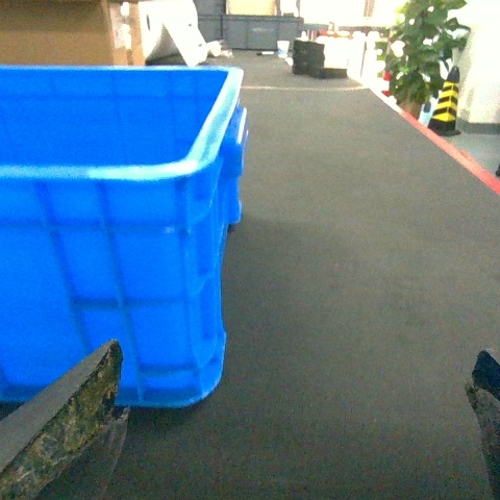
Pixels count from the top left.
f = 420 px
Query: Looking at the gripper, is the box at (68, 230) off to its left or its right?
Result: left
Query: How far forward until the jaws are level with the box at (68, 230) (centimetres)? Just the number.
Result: 10.8
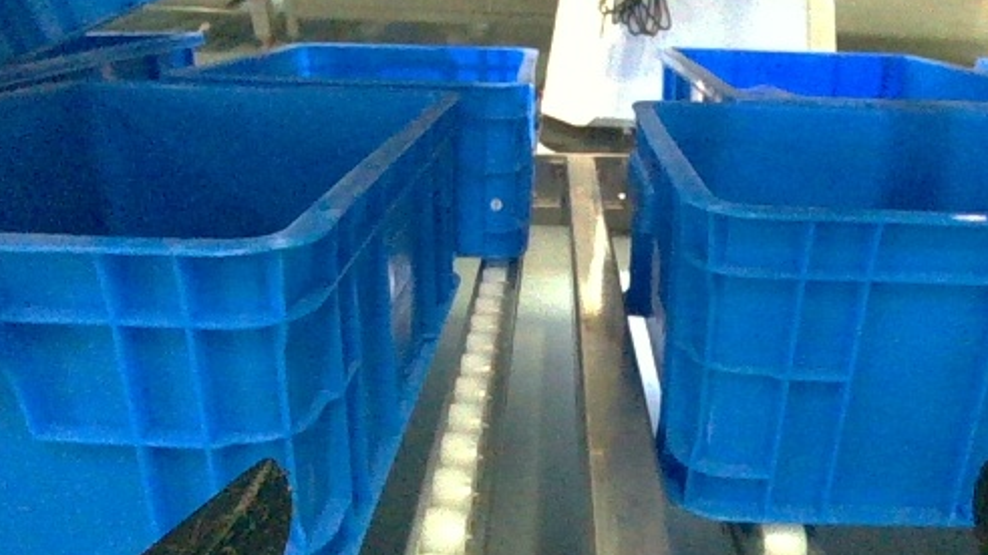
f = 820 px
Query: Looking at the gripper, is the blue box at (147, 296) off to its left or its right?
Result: left
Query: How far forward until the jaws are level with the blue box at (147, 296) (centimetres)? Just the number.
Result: 16.2
